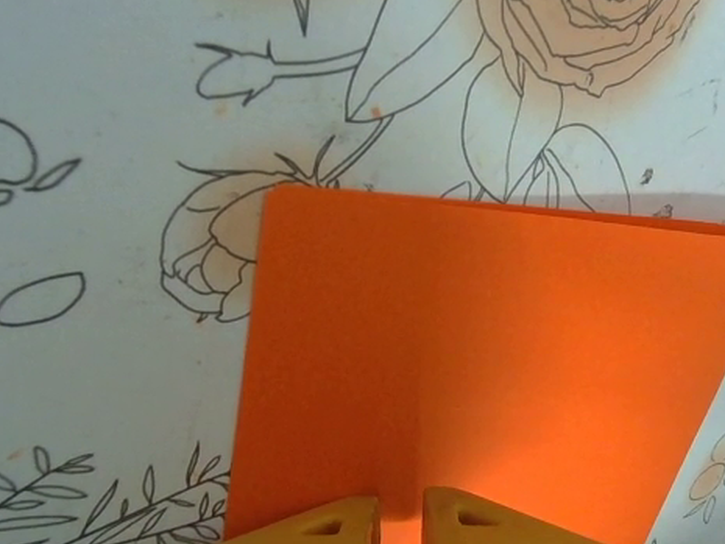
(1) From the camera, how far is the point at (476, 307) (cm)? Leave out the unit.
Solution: 8.3
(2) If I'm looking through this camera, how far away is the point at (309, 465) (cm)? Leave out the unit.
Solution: 8.2
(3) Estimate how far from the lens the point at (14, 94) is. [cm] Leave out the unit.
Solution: 5.2
